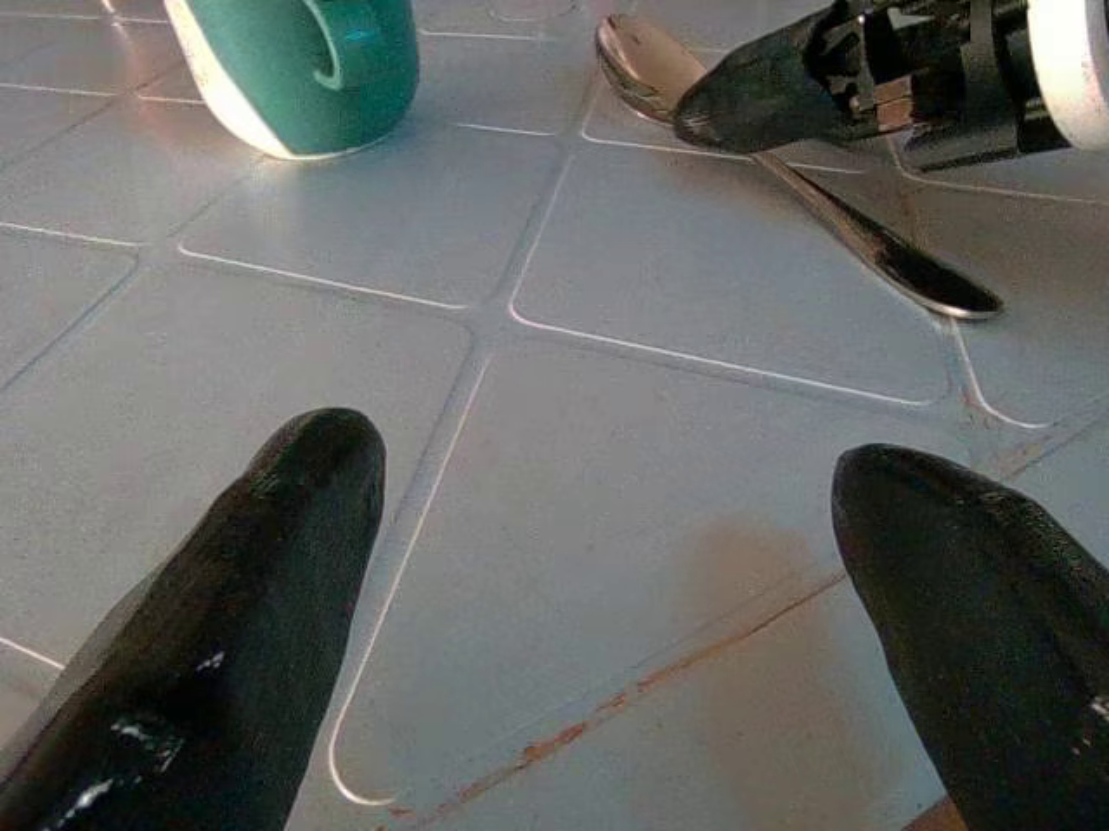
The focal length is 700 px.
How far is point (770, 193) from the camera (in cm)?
20.9
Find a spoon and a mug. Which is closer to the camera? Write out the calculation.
Spoon: pixel (648, 68), depth ≈ 24.6 cm
Mug: pixel (309, 78), depth ≈ 21.5 cm
Depths: 21.5 < 24.6
Closer: mug
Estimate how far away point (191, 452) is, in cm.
14.6
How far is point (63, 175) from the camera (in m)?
0.254
